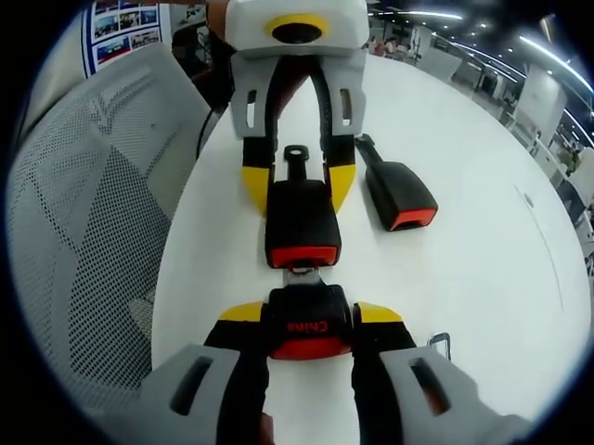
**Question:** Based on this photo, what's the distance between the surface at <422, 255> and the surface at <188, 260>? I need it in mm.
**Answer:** 210 mm

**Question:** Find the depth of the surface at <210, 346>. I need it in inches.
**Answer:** 2.4 in

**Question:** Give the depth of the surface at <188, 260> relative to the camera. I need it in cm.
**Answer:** 14.6 cm

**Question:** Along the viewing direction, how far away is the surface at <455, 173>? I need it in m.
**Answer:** 0.232 m

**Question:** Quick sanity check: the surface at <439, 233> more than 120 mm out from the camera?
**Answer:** yes

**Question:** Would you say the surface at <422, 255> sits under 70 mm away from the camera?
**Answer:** no

